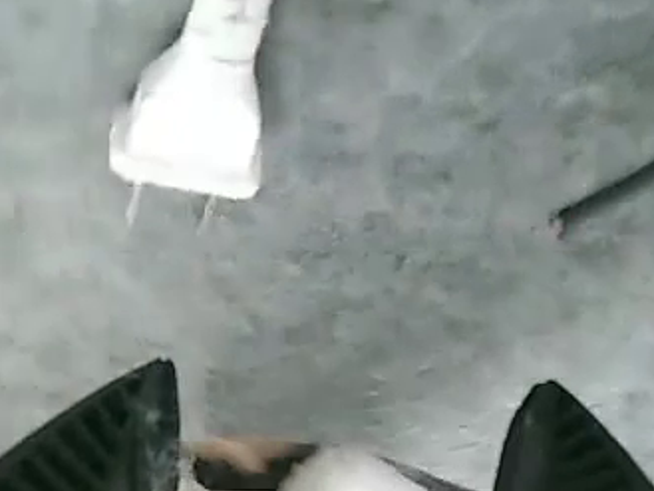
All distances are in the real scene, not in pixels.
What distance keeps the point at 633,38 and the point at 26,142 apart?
0.316 ft

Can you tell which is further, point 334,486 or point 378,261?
point 334,486

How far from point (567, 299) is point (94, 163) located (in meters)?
0.099

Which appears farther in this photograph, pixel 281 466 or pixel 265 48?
pixel 281 466

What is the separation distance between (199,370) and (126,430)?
0.297 feet

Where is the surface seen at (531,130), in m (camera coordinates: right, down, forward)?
(0.034, -0.019, 0.151)

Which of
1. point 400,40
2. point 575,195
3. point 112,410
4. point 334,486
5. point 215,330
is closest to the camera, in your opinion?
point 112,410

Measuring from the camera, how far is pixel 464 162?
0.155 meters

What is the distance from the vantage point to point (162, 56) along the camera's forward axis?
0.438 ft

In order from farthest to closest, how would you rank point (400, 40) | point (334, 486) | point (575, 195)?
point (334, 486)
point (575, 195)
point (400, 40)

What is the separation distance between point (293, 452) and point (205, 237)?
86 mm

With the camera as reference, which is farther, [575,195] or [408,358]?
[408,358]

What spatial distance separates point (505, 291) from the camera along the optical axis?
0.184 metres

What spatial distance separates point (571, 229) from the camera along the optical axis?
6.71 inches

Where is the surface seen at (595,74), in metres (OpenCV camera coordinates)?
(0.041, -0.026, 0.143)

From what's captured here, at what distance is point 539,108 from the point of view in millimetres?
148

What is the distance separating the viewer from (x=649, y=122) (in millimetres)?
152

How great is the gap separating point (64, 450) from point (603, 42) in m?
0.097

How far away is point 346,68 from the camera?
0.139 metres

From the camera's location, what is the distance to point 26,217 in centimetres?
15.9

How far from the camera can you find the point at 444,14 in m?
0.133

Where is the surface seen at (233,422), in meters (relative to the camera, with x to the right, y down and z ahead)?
(-0.023, 0.044, 0.220)

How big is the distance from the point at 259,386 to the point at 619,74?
10.7 cm
